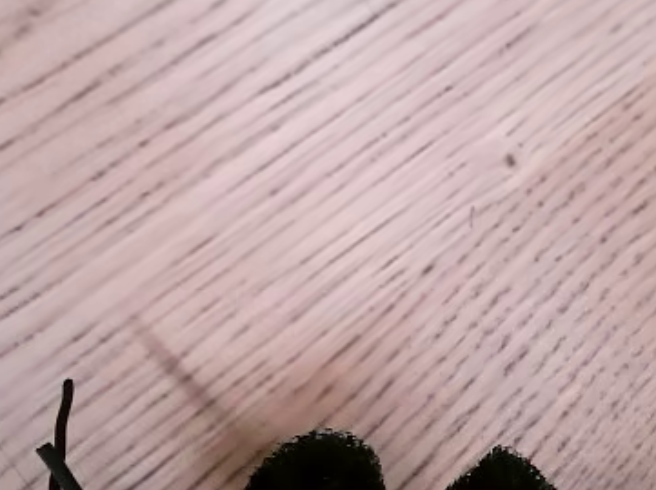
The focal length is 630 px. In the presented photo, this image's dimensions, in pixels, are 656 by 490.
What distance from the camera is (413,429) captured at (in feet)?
0.342

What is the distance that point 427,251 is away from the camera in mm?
104

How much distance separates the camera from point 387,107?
0.333ft

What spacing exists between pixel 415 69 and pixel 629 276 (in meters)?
0.054

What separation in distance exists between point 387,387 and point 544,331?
0.030 m

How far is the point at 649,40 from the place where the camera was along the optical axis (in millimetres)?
108

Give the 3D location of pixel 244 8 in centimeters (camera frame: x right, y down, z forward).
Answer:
(-1.2, -3.6, 9.8)

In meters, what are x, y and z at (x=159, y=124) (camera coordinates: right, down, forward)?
(-0.024, -0.018, 0.097)

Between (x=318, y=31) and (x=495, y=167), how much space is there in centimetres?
3.6

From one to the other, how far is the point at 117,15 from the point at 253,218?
0.113ft

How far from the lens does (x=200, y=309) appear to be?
9.9 cm

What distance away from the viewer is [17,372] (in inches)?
3.75

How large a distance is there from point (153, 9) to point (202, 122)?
0.017 meters

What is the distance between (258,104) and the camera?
0.099 metres

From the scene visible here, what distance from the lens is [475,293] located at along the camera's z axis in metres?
0.105

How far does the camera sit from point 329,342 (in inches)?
4.01

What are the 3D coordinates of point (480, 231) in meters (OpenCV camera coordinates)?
(0.026, -0.002, 0.105)

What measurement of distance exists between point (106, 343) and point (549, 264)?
72mm
